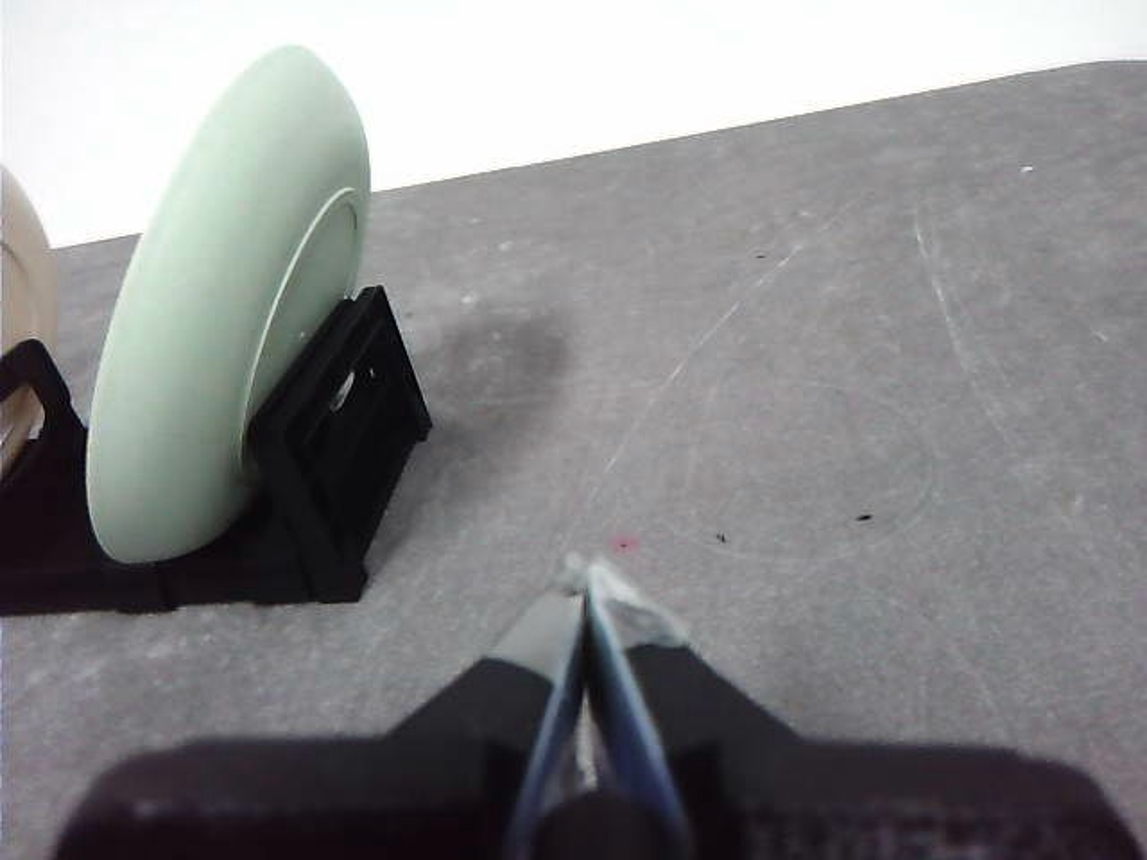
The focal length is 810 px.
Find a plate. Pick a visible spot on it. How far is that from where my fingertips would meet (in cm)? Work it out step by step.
Where the fingertips would meet: at (587, 583), depth ≈ 13.4 cm
Plate: at (248, 251), depth ≈ 23.2 cm
Ahead = object depth - fingertip depth = 23.2 - 13.4 = 9.8 cm
Right of the fingertips ≈ -9.7 cm
Down from the fingertips ≈ -7.6 cm
Distance = √(ahead² + right² + down²) = √(9.8² + (-9.7)² + (-7.6)²) = 15.7 cm
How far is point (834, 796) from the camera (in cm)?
5.4
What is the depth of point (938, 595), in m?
0.264
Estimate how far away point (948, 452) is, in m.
0.320
